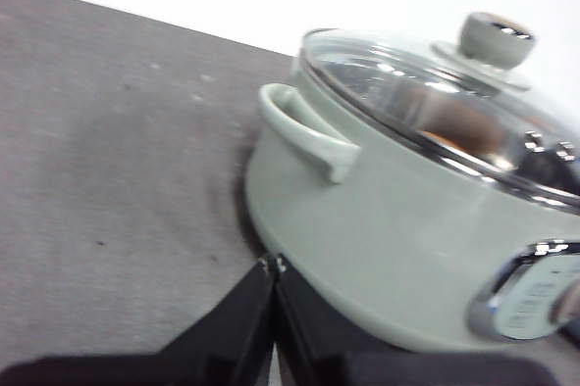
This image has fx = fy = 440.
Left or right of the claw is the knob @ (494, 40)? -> right
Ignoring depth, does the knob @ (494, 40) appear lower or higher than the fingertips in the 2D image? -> higher
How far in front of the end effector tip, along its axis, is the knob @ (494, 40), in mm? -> 171
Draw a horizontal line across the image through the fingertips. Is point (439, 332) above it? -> no
